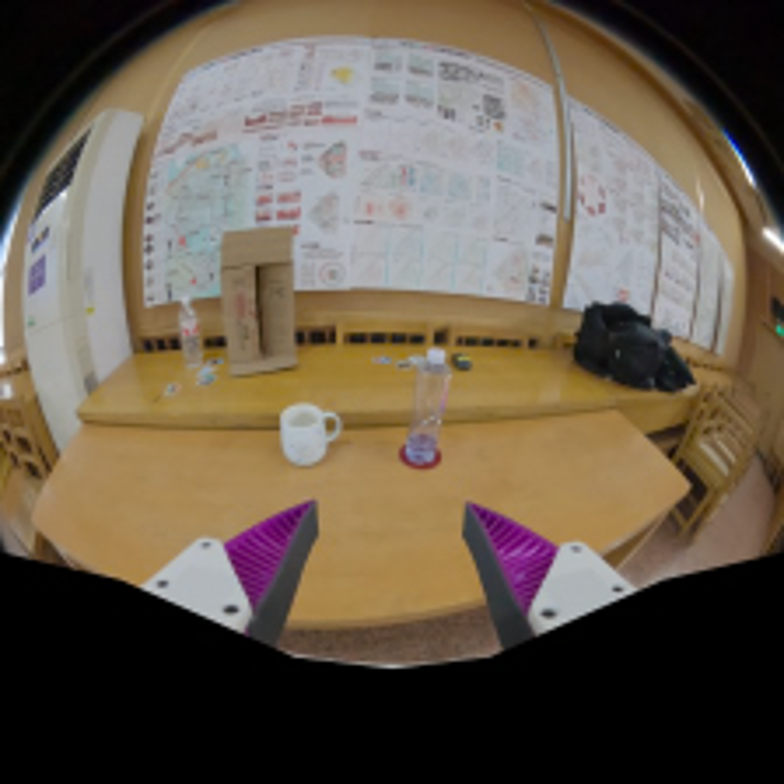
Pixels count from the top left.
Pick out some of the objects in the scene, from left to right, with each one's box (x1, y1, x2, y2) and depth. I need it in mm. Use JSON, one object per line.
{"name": "clear plastic bottle", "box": [178, 298, 203, 368], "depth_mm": 752}
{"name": "brown cardboard box", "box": [220, 228, 298, 374], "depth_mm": 793}
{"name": "white mug", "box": [280, 402, 343, 466], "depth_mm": 546}
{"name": "clear plastic bottle", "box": [406, 346, 452, 466], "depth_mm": 523}
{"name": "black bag", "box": [574, 304, 693, 392], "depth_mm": 898}

